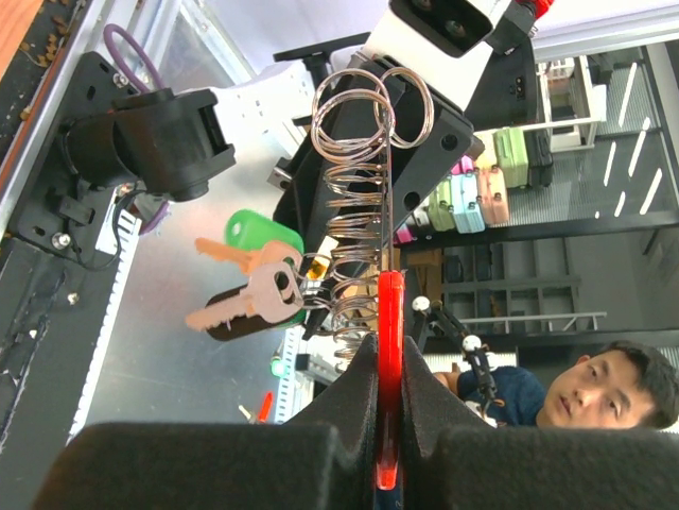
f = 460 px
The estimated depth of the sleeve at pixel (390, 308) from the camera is 0.108m.
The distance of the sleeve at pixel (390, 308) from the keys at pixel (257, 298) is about 0.111m.
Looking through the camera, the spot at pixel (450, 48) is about 0.210m away.
